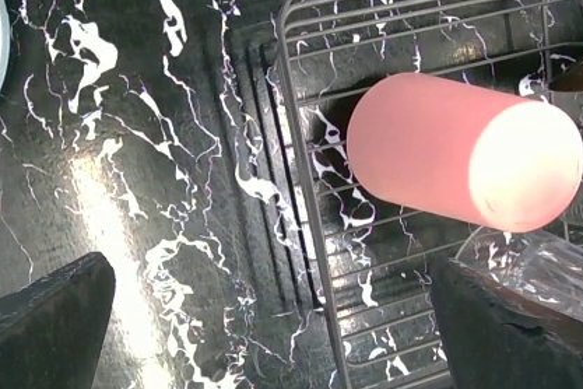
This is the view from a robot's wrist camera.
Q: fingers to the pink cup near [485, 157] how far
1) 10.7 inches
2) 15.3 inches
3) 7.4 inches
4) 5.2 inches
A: 4
